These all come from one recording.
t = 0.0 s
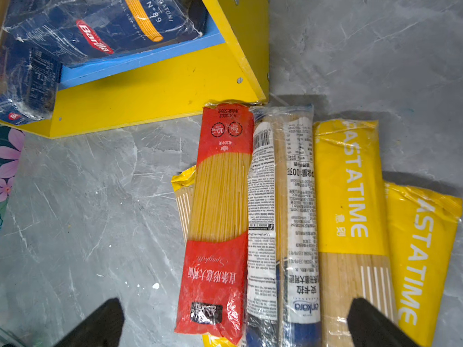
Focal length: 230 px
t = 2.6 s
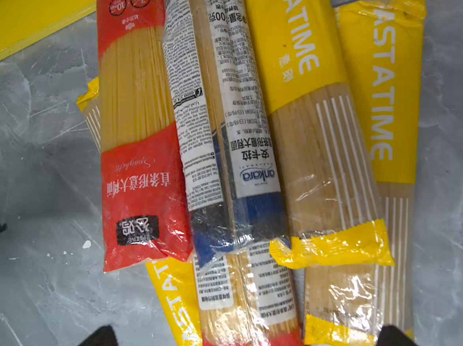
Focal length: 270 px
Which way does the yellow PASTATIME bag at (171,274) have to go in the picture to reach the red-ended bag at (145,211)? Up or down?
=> up
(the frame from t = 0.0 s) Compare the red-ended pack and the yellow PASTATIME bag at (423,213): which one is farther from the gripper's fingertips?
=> yellow PASTATIME bag
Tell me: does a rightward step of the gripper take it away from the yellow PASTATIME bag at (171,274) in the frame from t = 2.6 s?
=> yes
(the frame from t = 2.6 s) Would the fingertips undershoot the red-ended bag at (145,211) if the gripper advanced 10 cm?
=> yes
